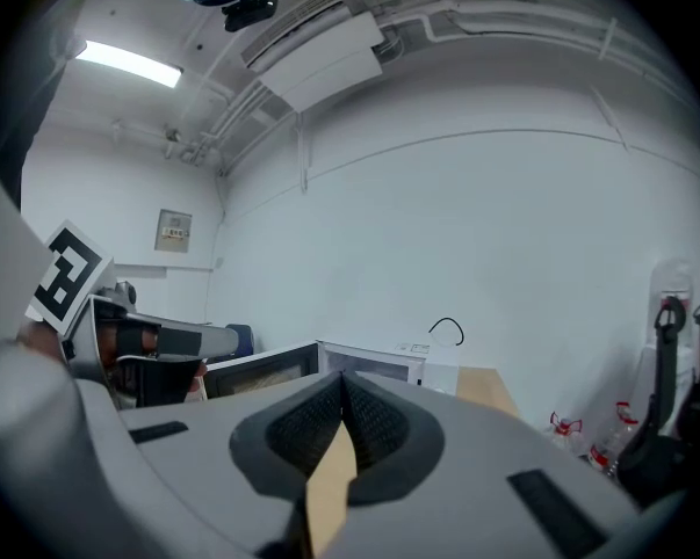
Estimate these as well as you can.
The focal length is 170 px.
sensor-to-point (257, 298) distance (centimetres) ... 157
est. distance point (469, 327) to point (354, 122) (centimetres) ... 169
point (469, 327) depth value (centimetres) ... 77
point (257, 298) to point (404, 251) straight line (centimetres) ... 139
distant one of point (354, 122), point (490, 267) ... point (354, 122)
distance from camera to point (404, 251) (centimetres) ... 95
